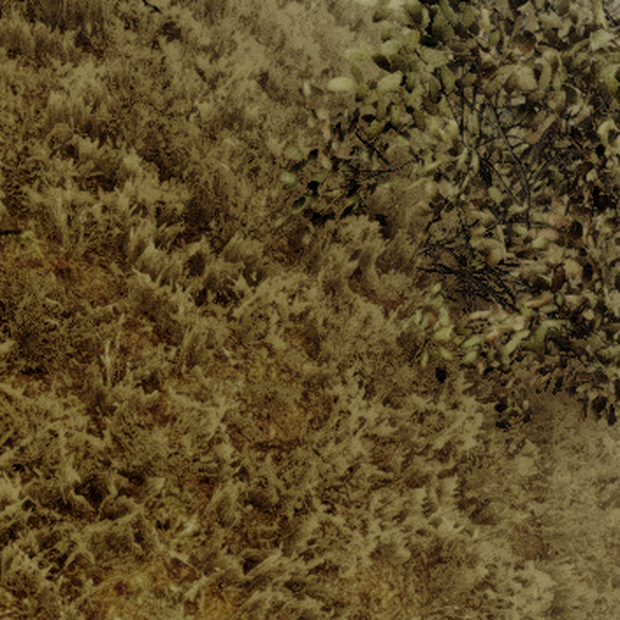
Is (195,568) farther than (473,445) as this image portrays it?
No

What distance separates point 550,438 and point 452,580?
1.70m

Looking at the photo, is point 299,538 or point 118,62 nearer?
point 299,538

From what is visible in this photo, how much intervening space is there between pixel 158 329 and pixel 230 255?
77 cm

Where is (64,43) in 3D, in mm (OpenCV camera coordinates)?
(-1721, -1873, 4845)

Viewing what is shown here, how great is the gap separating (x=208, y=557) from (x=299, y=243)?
9.13ft

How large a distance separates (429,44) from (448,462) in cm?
285

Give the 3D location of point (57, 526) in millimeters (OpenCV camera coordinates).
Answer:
(-1186, 1051, 2784)

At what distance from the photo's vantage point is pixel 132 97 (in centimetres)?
481

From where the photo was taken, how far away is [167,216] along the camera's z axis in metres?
4.42

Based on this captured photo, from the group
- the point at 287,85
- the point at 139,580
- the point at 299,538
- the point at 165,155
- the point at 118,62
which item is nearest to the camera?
the point at 139,580

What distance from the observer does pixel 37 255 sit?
156 inches

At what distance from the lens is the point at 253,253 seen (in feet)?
14.3

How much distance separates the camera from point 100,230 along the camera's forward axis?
13.8ft

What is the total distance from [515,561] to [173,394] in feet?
8.66

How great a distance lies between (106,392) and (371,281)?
2469mm

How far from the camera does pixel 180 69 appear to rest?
5.11 metres

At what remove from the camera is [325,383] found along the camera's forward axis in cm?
428

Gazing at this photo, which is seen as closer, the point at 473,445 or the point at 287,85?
the point at 473,445

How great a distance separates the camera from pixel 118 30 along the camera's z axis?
4.77 meters

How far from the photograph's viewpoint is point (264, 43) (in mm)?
6004

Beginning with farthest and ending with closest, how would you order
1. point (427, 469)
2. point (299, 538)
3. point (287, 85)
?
point (287, 85)
point (427, 469)
point (299, 538)

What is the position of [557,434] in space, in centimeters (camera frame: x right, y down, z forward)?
(207, 104, 434)
